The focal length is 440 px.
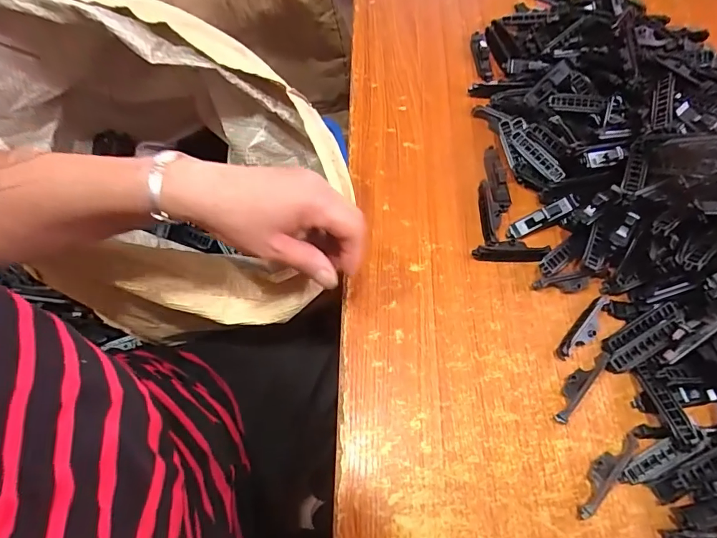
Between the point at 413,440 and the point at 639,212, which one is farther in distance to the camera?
the point at 639,212

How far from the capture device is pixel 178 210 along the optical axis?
0.314m

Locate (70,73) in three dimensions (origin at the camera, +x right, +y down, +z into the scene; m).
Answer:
(-0.311, -0.213, 0.510)

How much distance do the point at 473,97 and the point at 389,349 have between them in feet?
1.103

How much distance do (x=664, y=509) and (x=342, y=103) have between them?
83.5cm

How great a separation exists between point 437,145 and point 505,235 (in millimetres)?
140

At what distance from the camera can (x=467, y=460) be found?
369 mm

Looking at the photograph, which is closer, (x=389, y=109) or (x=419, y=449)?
(x=419, y=449)

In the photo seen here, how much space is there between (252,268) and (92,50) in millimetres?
269

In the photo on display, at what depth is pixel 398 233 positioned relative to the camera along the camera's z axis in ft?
1.510

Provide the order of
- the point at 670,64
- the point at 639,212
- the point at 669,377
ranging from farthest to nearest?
the point at 670,64
the point at 639,212
the point at 669,377

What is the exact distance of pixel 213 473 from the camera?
392 millimetres

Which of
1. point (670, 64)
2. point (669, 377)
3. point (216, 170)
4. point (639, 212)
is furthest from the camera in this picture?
point (670, 64)

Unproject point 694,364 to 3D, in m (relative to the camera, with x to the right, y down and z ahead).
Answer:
(0.303, 0.086, 0.371)

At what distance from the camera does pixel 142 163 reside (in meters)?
0.321

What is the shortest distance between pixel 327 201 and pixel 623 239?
0.983 feet

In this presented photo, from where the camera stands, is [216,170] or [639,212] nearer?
[216,170]

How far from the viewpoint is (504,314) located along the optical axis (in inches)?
16.81

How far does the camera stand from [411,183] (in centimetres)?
48.9

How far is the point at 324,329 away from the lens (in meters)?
0.523

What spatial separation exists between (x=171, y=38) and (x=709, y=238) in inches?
21.07

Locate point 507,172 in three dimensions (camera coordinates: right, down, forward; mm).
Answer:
(169, -109, 486)

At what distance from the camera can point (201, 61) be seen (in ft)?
1.334
